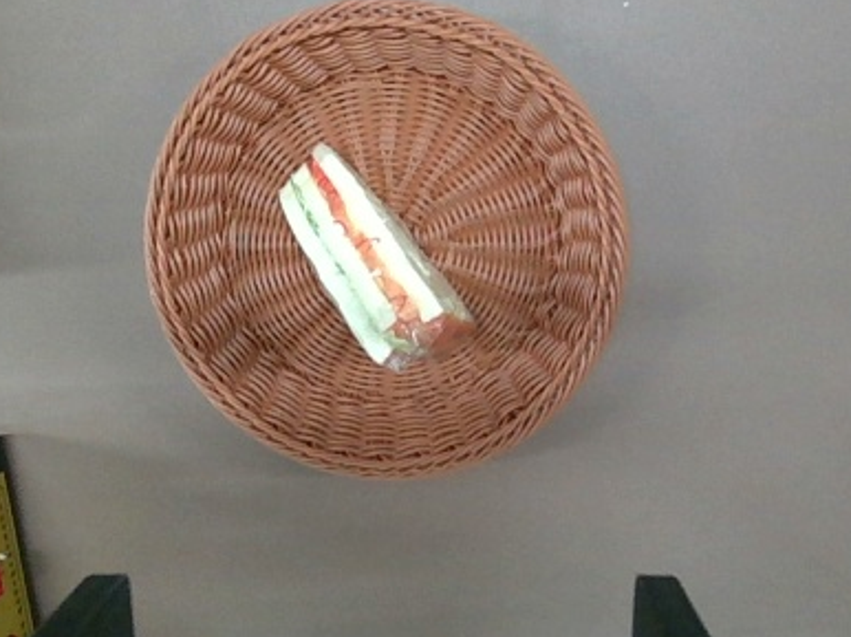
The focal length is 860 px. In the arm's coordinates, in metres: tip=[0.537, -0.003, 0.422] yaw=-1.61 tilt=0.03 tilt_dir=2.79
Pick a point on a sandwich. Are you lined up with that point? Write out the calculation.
Sandwich: pixel (371, 258)
Going straight down, the gripper lands at: (431, 308)
Gap right in the image ≈ -0.033 m
Gap up in the image ≈ 0.024 m
Image right, in the arm's axes = (cos(yaw), sin(yaw)) = (cos(-1.61), sin(-1.61)) = (-0.039, -0.999)
Image up, in the arm's axes = (-sin(yaw), cos(yaw)) = (0.999, -0.039)
Move = gap right * image right + gap up * image up = -0.033 * (-0.039, -0.999) + 0.024 * (0.999, -0.039) = (0.025, 0.032) m
Goal = tip + move = (0.537, -0.003) + (0.025, 0.032) = (0.562, 0.029) m
Distance to move = sqrt(0.025^2 + 0.032^2) = 0.041 m
Lined up (within 0.02 m)? 0.041 >= 0.02, so no
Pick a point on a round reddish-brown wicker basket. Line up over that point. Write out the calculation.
Round reddish-brown wicker basket: pixel (217, 373)
Going straight down, the gripper lands at: (431, 308)
Gap right in the image ≈ -0.139 m
Gap up in the image ≈ -0.053 m
Image right, in the arm's axes = (cos(yaw), sin(yaw)) = (cos(-1.61), sin(-1.61)) = (-0.039, -0.999)
Image up, in the arm's axes = (-sin(yaw), cos(yaw)) = (0.999, -0.039)
Move = gap right * image right + gap up * image up = -0.139 * (-0.039, -0.999) + (-0.053) * (0.999, -0.039) = (-0.048, 0.141) m
Goal = tip + move = (0.537, -0.003) + (-0.048, 0.141) = (0.489, 0.138) m
Distance to move = sqrt((-0.048)^2 + 0.141^2) = 0.149 m
Lined up before moving (within 0.02 m)? 0.149 >= 0.02, so no
